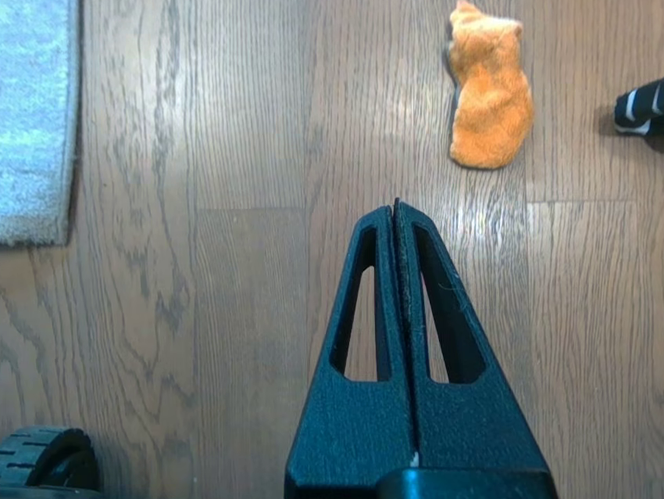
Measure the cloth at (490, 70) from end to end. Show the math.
True span: about 16.3 cm
Opposite edges: (489, 17), (492, 168)
Apparent span = sqrt((492 - 489)^2 + (168 - 17)^2) = 151 px
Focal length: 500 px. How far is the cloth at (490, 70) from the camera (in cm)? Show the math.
Depth = focal length * true span / apparent span = 500 * 16.3 / 151 = 54.0 cm
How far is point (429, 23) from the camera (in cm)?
59.0
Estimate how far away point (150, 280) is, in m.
0.59
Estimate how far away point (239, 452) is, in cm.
57.2
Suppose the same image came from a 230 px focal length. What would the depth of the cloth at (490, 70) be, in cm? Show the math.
Depth = focal length * true span / apparent span = 230 * 16.3 / 151 = 24.8 cm
